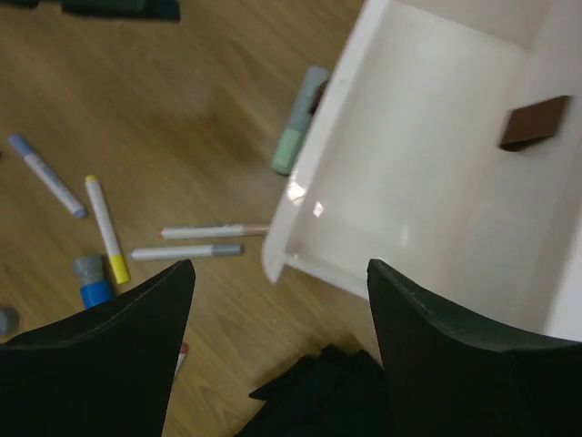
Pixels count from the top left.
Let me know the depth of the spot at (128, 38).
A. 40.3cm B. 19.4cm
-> A.
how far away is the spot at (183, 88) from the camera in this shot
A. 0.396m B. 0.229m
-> A.
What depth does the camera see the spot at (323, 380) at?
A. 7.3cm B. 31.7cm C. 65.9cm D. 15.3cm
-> B.
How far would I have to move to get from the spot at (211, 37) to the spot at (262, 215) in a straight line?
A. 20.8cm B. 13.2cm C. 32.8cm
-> A.
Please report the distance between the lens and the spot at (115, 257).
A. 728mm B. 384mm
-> B.
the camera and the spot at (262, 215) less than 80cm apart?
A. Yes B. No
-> A.
